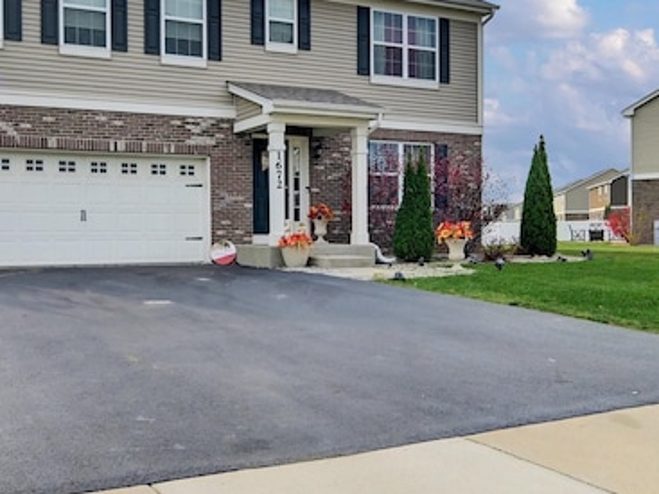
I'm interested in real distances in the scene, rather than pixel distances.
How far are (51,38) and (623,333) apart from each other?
11.8m

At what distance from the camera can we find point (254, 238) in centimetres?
1827

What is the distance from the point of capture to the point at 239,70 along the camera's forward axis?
58.5 ft

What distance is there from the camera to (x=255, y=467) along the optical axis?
4.63m

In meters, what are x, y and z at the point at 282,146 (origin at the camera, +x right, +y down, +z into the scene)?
(-0.91, -1.96, 16.64)

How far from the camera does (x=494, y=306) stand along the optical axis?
11219mm

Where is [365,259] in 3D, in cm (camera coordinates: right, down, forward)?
(71, 25, 1716)

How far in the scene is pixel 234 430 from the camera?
208 inches

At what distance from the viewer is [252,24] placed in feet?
59.1

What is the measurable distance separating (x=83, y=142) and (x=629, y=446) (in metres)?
13.1

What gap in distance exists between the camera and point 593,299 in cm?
1177

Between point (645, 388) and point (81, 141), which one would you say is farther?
point (81, 141)

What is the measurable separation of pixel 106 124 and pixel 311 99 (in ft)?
13.2

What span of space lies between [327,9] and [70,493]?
16190mm

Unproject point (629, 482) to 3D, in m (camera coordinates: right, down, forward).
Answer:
(1.58, 1.24, 4.56)

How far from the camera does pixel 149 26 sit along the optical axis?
55.5ft

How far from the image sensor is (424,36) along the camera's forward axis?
799 inches

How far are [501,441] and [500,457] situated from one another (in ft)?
1.10

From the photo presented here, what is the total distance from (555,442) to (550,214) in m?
14.7

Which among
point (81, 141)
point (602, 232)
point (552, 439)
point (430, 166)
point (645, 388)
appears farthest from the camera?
point (602, 232)

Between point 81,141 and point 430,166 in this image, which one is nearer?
point 81,141

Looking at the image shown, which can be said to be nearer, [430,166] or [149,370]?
[149,370]

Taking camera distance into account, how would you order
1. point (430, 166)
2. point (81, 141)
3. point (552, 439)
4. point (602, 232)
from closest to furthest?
point (552, 439) → point (81, 141) → point (430, 166) → point (602, 232)
